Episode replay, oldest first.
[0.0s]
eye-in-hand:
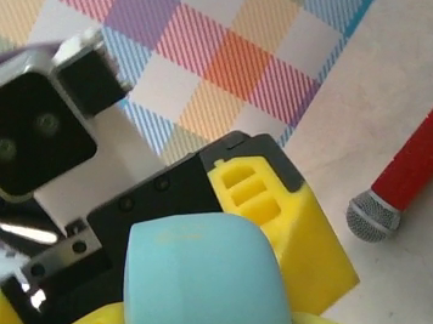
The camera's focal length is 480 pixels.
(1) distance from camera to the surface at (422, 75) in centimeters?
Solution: Approximately 54.8 cm
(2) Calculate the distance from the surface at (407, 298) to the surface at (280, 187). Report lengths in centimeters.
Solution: Approximately 35.0 cm
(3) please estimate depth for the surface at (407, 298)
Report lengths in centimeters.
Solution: Approximately 43.2 cm
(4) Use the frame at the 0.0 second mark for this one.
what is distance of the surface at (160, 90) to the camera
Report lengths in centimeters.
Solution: Approximately 77.1 cm
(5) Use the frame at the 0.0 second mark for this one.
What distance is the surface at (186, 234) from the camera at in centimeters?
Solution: Approximately 7.9 cm
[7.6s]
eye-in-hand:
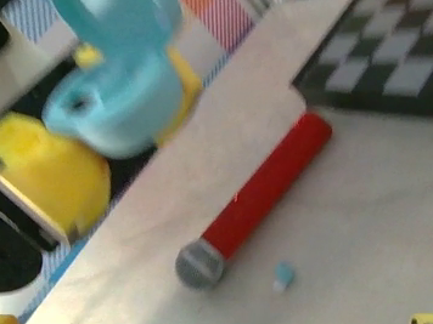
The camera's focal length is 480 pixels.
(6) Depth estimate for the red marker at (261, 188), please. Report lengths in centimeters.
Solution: Approximately 50.9 cm
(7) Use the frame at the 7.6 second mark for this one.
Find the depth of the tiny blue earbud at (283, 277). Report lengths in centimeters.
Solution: Approximately 44.2 cm
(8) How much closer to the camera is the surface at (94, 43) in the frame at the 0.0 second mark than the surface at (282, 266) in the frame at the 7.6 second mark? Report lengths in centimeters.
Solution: 26.0 cm
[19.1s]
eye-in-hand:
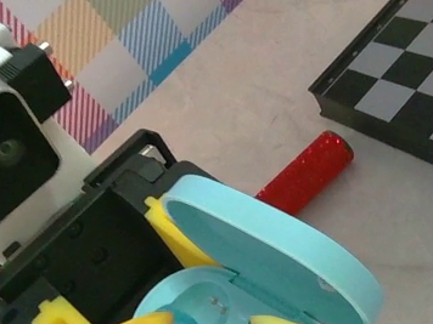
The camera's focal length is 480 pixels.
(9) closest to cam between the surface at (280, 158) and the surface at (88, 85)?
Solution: The surface at (280, 158)
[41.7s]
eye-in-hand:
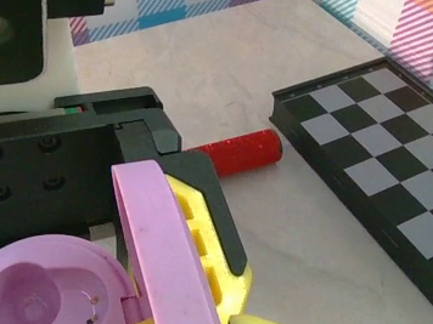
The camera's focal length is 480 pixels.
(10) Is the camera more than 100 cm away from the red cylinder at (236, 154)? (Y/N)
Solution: N
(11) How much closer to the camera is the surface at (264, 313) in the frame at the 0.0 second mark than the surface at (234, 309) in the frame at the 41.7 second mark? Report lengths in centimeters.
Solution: 5.0 cm
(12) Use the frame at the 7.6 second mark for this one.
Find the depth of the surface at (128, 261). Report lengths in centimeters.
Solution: Approximately 65.0 cm
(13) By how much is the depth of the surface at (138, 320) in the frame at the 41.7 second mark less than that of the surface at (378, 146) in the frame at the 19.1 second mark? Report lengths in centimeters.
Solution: 36.0 cm
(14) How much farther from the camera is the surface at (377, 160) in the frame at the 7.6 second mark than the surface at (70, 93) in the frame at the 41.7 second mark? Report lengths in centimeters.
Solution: 31.8 cm
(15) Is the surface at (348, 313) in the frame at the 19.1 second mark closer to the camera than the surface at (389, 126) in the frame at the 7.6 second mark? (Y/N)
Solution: Y
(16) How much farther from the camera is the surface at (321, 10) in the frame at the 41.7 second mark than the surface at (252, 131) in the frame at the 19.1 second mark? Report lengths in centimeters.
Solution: 24.1 cm
